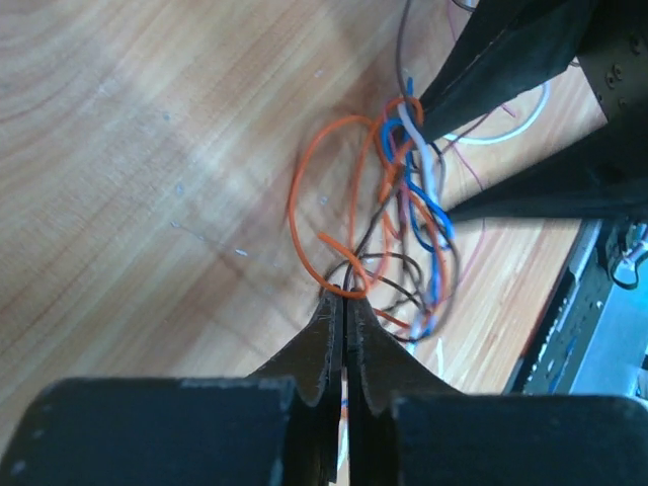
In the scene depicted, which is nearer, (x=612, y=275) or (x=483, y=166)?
(x=483, y=166)

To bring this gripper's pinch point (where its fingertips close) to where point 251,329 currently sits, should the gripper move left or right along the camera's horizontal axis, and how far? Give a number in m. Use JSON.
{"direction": "left", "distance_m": 0.033}

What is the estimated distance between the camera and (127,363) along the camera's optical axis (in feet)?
0.418

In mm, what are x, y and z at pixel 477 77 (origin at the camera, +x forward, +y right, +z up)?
(140, 50, 54)

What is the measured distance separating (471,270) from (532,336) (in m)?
0.167

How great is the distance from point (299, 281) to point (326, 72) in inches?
3.00

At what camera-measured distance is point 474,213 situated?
150mm

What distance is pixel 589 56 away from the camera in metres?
0.148

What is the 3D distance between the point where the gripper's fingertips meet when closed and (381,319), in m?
0.061

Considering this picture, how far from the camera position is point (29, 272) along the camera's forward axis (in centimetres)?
10.7

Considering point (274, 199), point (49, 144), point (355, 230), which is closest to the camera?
point (49, 144)

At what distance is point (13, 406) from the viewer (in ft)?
0.362

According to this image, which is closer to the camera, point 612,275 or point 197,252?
point 197,252

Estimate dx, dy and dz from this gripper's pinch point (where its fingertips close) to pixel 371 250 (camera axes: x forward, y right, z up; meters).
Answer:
(0.039, 0.013, 0.016)

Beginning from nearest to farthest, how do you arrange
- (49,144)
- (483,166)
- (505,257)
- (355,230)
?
(49,144), (355,230), (483,166), (505,257)

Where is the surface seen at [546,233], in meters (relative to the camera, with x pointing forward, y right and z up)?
(0.329, 0.173, 0.008)

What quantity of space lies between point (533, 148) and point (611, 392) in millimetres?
517

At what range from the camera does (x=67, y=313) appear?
114mm

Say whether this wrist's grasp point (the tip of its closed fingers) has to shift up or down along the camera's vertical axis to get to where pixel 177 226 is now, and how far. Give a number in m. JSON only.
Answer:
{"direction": "up", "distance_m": 0.024}

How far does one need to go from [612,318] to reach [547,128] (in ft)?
1.139

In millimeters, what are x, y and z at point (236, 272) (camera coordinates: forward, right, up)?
(146, -29, -10)

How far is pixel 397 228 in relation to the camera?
0.197 m

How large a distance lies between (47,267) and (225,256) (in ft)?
0.159

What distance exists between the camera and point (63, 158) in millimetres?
107

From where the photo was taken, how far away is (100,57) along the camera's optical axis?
10.8 centimetres

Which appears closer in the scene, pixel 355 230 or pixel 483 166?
pixel 355 230

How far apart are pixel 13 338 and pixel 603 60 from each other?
0.190 metres
